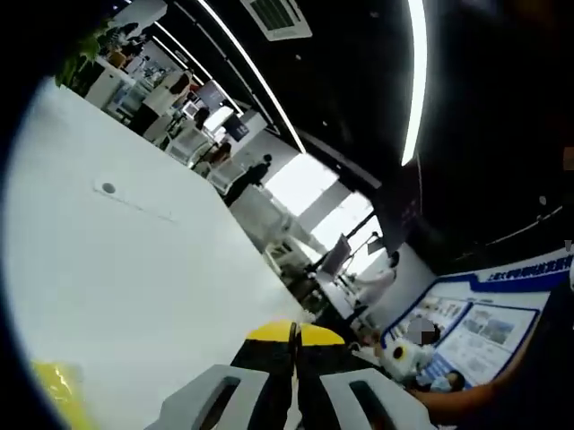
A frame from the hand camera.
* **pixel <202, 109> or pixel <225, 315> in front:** pixel <225, 315>
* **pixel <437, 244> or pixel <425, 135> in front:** pixel <425, 135>
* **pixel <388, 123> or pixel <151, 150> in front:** pixel <151, 150>
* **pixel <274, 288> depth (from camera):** 0.69 m
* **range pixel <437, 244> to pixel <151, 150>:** 4.76 m
